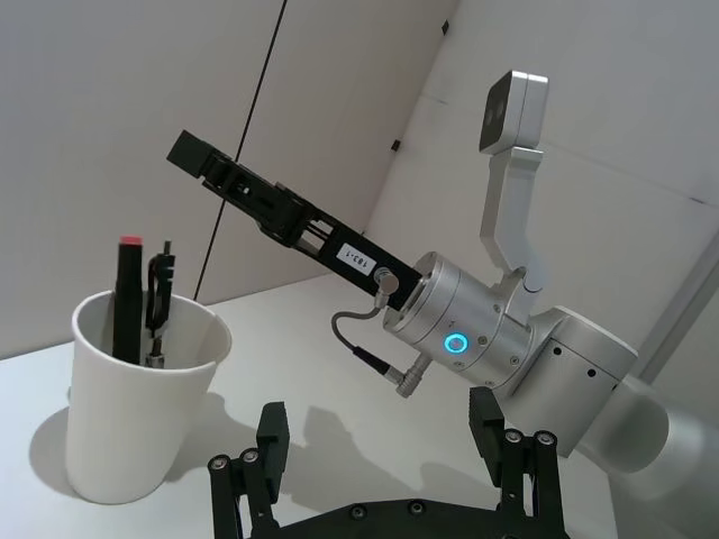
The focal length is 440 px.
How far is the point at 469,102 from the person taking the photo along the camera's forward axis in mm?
730

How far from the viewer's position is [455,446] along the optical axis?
46.5 cm

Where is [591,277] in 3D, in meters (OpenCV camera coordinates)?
(0.356, 0.022, 0.678)

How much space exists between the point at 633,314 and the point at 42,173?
73.6 cm

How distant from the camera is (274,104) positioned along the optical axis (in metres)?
0.475

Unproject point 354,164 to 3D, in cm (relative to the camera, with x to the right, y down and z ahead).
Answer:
(-1.0, -15.3, 68.5)

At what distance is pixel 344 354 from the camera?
553mm

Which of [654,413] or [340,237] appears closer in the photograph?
[340,237]

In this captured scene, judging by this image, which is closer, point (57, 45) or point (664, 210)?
point (57, 45)

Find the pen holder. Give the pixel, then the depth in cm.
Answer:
(140, 405), 23.2 cm

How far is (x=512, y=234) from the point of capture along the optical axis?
27.3cm

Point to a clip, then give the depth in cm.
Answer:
(158, 303), 27.3 cm

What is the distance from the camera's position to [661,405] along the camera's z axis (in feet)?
0.927

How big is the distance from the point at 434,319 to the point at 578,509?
34.0cm

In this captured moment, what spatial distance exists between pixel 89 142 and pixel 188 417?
21.4cm

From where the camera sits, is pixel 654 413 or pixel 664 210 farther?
pixel 664 210

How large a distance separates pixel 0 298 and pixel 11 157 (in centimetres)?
10.5

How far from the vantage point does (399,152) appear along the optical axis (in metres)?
0.792

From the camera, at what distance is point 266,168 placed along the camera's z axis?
0.512 metres
